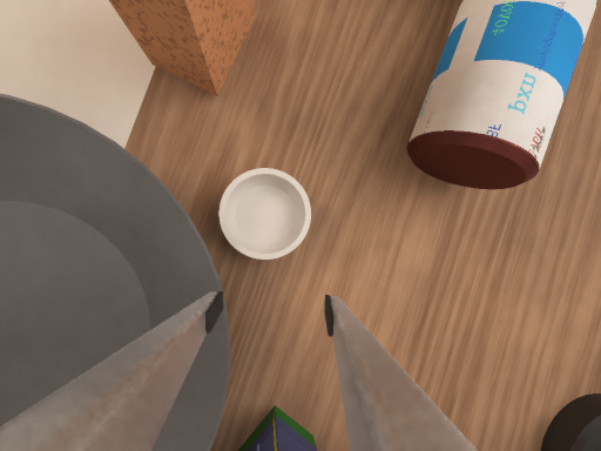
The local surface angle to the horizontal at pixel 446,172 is 90°.
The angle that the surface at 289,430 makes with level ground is 90°.
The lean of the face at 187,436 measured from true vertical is 56°.
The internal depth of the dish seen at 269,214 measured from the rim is 1.3 centimetres.
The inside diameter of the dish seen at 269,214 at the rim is 4.5 centimetres.
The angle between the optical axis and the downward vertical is 8°.
